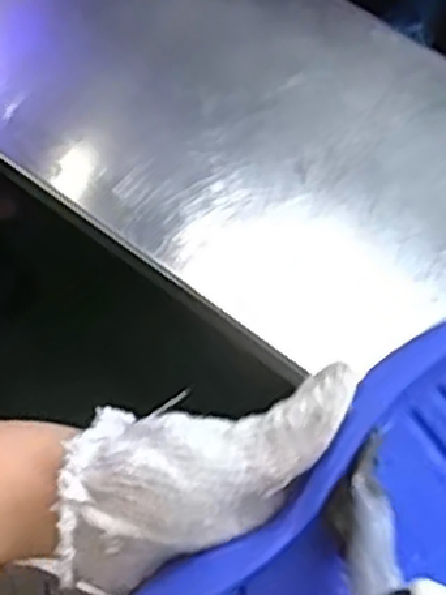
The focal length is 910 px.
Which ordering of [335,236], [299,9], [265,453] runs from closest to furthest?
[265,453] < [335,236] < [299,9]

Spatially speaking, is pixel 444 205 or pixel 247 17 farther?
pixel 247 17

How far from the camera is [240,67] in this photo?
618 millimetres

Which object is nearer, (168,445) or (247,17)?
(168,445)

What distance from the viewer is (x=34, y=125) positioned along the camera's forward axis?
0.621 metres

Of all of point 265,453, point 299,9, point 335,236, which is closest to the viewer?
point 265,453

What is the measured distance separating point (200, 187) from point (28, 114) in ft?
0.455

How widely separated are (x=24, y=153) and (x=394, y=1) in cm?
30.9

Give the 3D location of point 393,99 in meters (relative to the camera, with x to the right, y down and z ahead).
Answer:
(0.113, -0.132, 0.603)

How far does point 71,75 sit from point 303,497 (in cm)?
41.0

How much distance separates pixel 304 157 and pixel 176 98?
10.0cm

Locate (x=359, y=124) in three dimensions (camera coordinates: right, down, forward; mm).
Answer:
(90, -114, 595)

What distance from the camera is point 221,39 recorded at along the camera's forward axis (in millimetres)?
631

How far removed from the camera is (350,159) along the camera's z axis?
587mm

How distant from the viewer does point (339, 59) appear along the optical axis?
2.021ft

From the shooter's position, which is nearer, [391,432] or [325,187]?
[391,432]

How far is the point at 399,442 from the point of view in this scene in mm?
326

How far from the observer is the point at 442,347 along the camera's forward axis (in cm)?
31.3

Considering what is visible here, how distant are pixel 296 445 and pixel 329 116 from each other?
0.332 m

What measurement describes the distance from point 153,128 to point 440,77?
198mm

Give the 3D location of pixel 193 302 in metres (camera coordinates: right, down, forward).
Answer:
(-0.018, 0.003, 0.567)

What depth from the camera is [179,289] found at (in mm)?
567

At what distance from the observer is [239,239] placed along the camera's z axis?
578 mm
